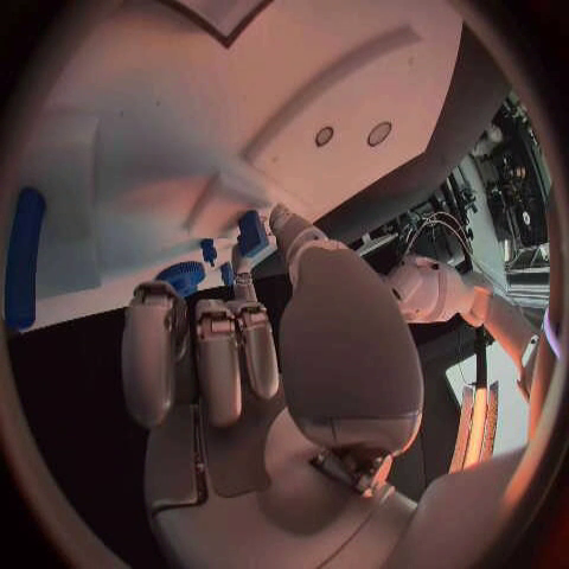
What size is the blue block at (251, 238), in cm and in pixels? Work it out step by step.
True size ≈ 2.8 cm
Edges: (244, 215), (256, 253)
Size in pixels = √((256 - 244)² + (253 - 215)²) = 40 px
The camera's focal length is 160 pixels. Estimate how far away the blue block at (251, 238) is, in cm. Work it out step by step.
Depth = focal length × true size / size in pixels = 160 × 2.8 / 40 = 11.2 cm
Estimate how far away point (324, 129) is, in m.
0.072
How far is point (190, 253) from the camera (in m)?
0.147
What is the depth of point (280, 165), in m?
0.089
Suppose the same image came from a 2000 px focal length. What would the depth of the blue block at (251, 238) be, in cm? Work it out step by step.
Depth = focal length × true size / size in pixels = 2000 × 2.8 / 40 = 140.0 cm
